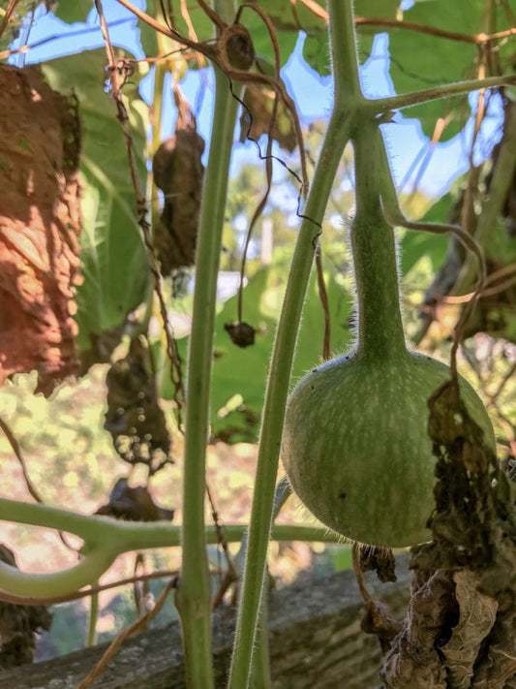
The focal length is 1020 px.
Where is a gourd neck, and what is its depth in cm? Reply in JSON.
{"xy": [375, 256], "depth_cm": 46.4}
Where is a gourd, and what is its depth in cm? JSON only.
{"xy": [369, 398], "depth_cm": 47.0}
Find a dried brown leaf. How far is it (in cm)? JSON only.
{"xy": [263, 117], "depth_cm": 72.1}
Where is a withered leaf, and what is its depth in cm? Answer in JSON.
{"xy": [179, 192], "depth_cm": 65.9}
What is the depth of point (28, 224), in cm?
55.8
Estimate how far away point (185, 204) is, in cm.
67.0
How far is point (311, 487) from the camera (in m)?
0.47
